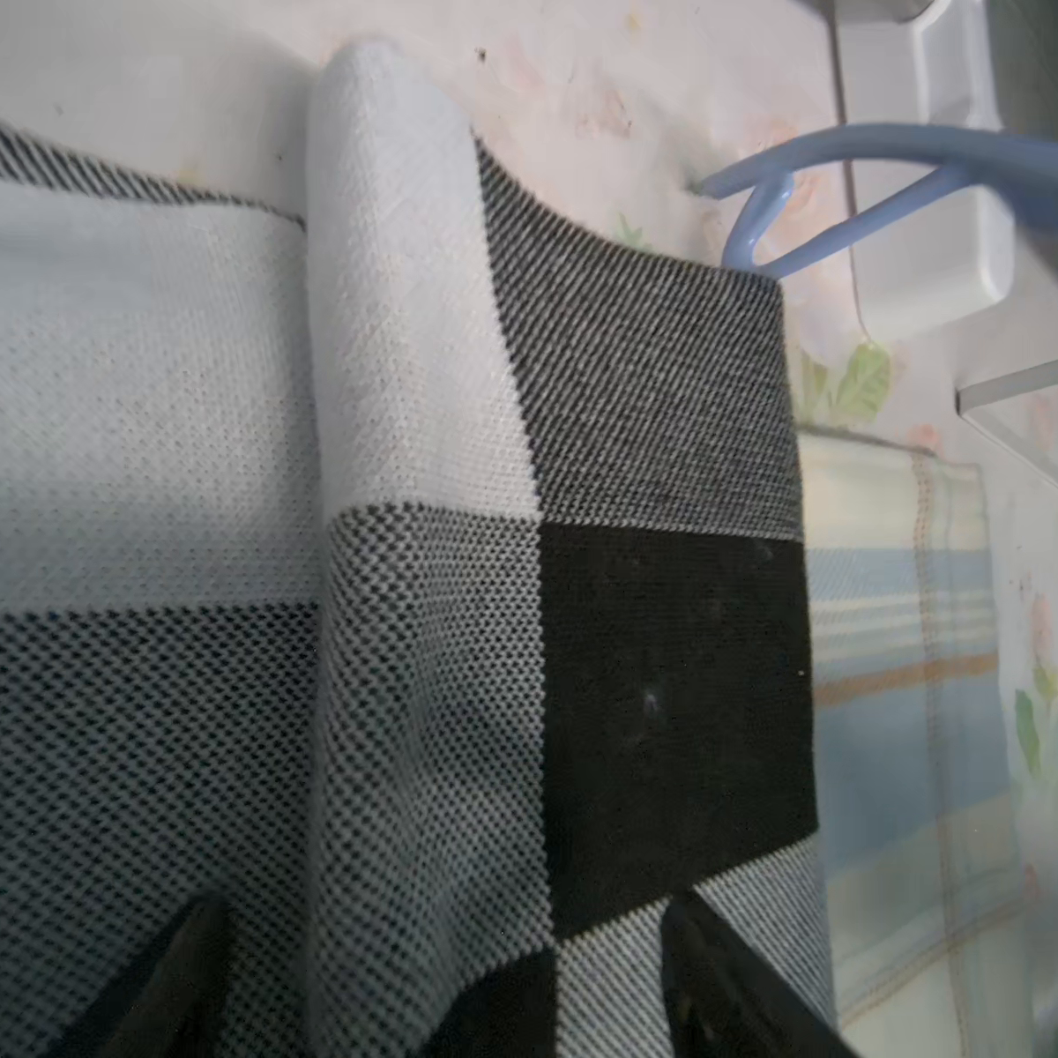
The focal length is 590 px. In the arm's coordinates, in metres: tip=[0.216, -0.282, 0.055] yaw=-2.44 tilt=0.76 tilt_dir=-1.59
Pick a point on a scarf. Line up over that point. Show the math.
Scarf: at (669, 686)
Where the gripper would land: (395, 862)
Offset right in the image ≈ 0.067 m
Offset up in the image ≈ 0.027 m
Image right, in the arm's axes = (cos(yaw), sin(yaw)) = (cos(-2.44), sin(-2.44)) = (-0.764, -0.645)
Image up, in the arm's axes = (-sin(yaw), cos(yaw)) = (0.645, -0.764)
Move = offset right · image right + offset up · image up = 0.067 · (-0.764, -0.645) + 0.027 · (0.645, -0.764) = (-0.034, -0.064) m
Goal = tip + move = (0.216, -0.282) + (-0.034, -0.064) = (0.182, -0.346) m
Length of the move = √((-0.034)² + (-0.064)²) = 0.072 m
Lined up before moving (within 0.02 m)? 0.072 ≥ 0.02, so no
